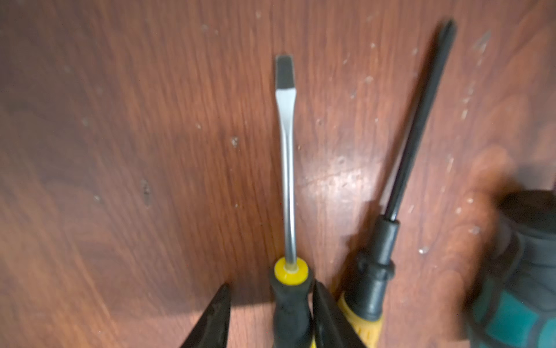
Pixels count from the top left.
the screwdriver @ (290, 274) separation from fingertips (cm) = 1.6
